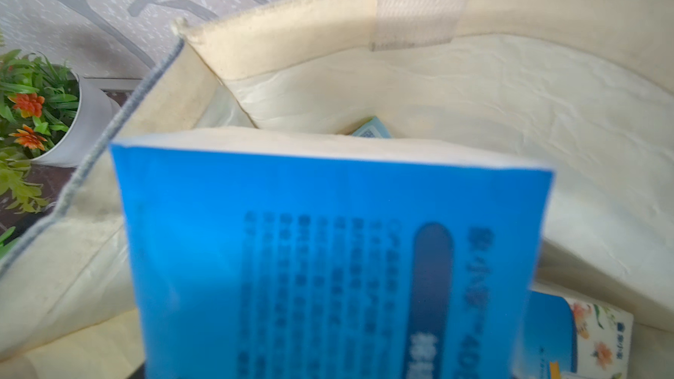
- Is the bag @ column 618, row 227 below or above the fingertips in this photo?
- above
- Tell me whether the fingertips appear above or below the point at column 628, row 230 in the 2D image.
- below
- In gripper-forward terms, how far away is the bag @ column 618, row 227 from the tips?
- 57 mm
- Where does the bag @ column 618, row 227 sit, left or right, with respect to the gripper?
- right
